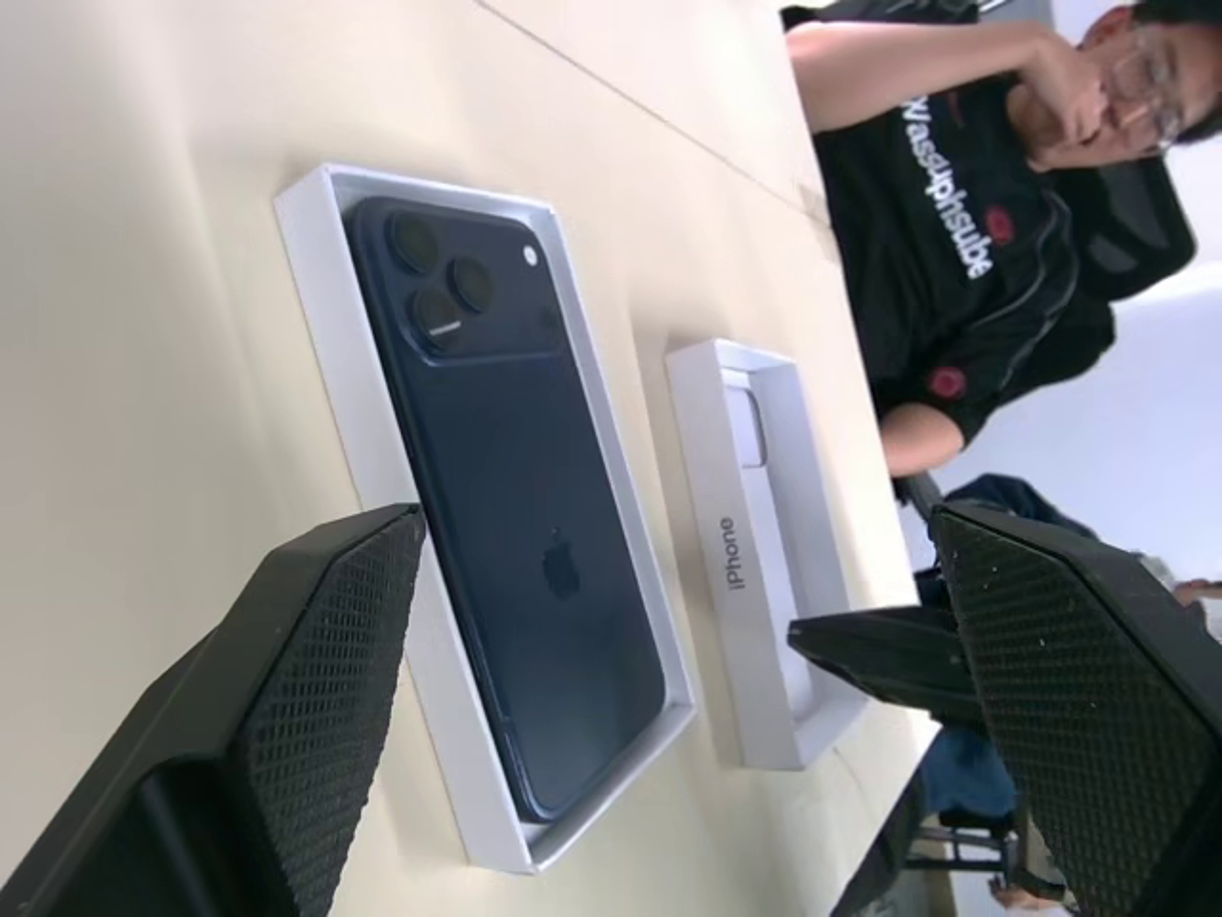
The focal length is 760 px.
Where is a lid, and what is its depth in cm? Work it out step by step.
Position in the image: (755, 575)
Opposite edges: (731, 342), (812, 762)
Size in the image = sqrt((812 - 731)^2 + (762 - 342)^2) = 428 px
True size ≈ 18.1 cm
Distance = focal length * true size / size in the image = 760 * 18.1 / 428 = 32.1 cm
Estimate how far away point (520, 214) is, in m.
0.230
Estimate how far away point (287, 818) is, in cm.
6.3
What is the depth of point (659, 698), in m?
0.235
